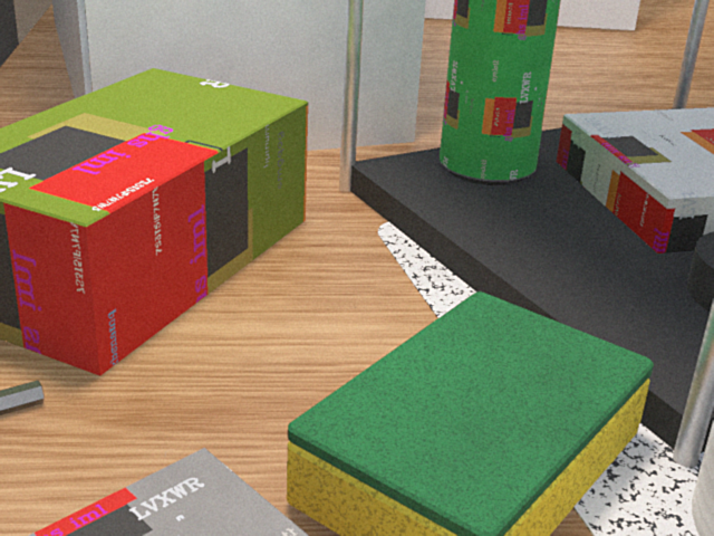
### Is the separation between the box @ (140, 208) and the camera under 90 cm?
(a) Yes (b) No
a

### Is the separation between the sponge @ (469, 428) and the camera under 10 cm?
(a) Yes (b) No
b

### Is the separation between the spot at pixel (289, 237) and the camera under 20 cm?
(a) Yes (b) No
b

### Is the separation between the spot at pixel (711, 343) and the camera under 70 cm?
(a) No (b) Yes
b

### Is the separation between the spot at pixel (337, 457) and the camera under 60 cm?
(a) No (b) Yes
b

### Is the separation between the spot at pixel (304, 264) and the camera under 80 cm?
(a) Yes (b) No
a

